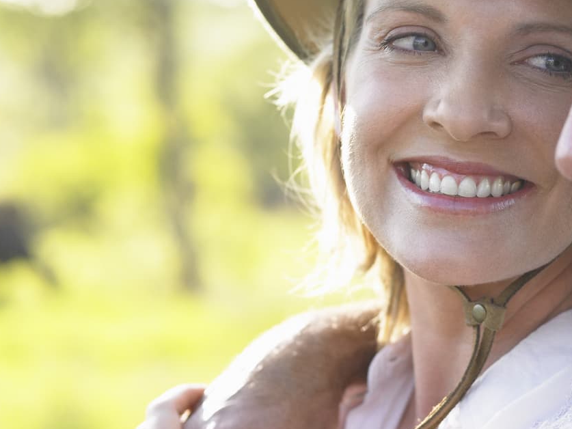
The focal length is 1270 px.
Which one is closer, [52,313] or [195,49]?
[52,313]

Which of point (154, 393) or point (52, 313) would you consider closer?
point (154, 393)

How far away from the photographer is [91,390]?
27.4ft

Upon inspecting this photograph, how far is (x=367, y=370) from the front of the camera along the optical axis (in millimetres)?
2492

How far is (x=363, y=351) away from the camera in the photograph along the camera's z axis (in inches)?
99.2

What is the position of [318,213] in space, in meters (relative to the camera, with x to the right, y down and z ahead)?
(0.08, 0.00, 2.97)

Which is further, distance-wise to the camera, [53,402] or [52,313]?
[52,313]

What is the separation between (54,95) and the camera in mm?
39303

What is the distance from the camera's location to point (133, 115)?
979 inches

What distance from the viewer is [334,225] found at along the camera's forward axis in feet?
8.40

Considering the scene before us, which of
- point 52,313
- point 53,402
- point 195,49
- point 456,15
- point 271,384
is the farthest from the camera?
point 195,49

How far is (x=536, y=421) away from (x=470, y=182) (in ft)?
1.27

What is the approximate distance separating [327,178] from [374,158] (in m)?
0.48

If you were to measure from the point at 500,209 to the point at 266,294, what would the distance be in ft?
49.2

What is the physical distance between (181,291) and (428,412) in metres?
16.9

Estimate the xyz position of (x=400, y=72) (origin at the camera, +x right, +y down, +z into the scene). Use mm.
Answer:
(176, -218, 1951)

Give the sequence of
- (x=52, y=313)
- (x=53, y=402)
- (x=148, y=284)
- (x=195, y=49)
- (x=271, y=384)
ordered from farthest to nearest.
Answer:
1. (x=195, y=49)
2. (x=148, y=284)
3. (x=52, y=313)
4. (x=53, y=402)
5. (x=271, y=384)

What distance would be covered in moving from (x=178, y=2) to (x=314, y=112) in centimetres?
1756

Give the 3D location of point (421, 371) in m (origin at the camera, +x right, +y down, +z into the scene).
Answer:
(0.24, 0.28, 2.25)

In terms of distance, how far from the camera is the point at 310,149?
8.22 ft

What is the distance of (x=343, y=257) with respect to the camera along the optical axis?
103 inches

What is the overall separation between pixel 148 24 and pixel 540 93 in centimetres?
1732

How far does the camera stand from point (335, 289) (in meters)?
2.66
